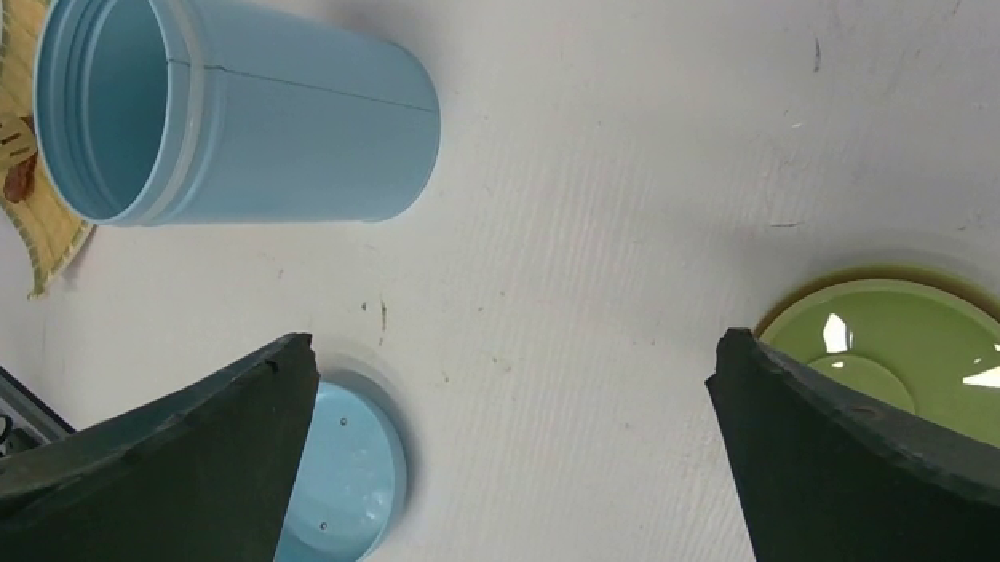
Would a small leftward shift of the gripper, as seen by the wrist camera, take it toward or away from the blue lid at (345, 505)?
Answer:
toward
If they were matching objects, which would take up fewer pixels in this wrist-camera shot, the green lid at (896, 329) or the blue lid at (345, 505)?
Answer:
the blue lid
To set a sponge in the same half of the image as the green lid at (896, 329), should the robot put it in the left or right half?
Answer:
right
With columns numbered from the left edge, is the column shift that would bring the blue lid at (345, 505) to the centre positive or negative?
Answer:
positive
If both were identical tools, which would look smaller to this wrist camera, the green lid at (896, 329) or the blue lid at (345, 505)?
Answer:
the blue lid
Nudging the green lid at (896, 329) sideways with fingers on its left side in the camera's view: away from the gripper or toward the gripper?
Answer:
away from the gripper
